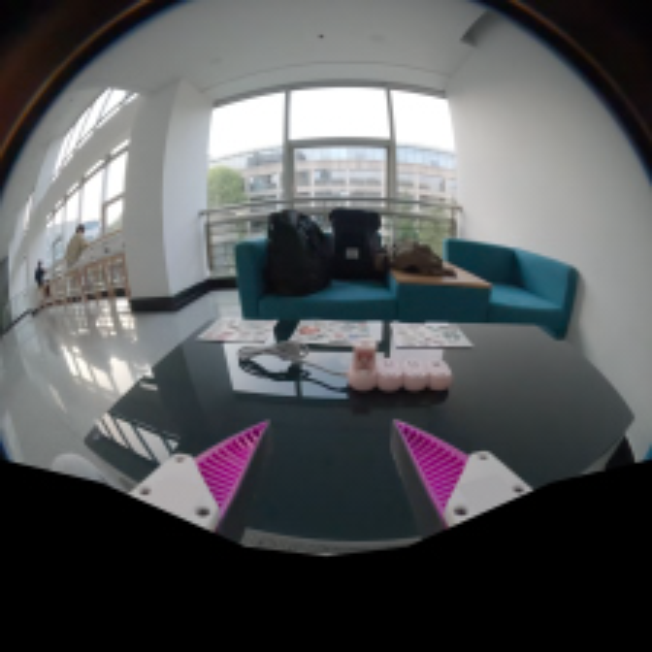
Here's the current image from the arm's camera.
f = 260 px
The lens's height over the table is 11.1 inches.
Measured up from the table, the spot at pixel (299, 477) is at 0.0 inches.
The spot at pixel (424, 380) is 1.0 inches above the table.
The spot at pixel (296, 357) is 0.8 inches above the table.
